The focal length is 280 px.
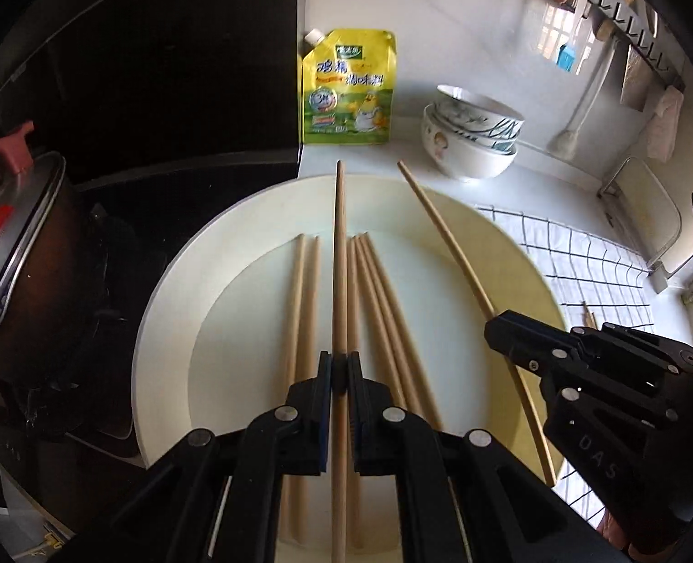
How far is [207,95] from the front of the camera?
24.3 centimetres

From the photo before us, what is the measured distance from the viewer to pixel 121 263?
0.18 metres

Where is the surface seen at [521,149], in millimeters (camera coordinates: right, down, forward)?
(312, -237, 385)

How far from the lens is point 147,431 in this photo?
4.08 inches

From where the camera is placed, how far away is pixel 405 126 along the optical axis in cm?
36.7

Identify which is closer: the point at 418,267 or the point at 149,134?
the point at 418,267

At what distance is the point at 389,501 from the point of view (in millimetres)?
139

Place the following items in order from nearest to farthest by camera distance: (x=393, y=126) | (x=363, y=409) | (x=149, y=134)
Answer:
(x=363, y=409), (x=149, y=134), (x=393, y=126)

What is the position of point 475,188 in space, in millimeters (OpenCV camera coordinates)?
(182, -132, 349)

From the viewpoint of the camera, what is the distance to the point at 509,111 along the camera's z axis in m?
0.27

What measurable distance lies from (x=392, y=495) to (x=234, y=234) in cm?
21.2

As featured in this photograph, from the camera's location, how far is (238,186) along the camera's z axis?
30.1 cm

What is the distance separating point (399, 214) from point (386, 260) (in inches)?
1.61

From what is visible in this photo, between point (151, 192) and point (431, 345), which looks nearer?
point (431, 345)

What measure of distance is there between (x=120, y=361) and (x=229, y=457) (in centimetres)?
17.3

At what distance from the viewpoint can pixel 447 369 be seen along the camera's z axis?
7.49 inches

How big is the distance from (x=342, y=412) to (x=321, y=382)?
26 mm

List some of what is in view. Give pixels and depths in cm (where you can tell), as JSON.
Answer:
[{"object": "lidded pot", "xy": [25, 267]}, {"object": "checked cloth", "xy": [581, 267]}, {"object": "yellow seasoning pouch", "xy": [349, 89], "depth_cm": 30.7}, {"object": "hook rail", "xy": [636, 34]}, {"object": "wide white plate", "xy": [180, 276], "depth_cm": 15.7}]
